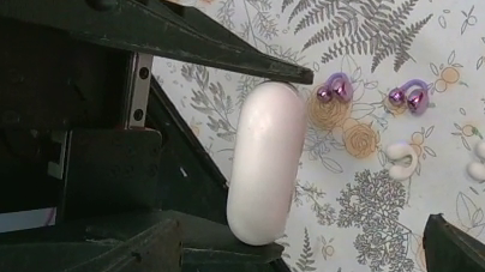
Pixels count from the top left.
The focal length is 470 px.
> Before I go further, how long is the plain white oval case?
64 millimetres
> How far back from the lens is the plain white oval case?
171 millimetres
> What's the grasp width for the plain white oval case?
24 millimetres
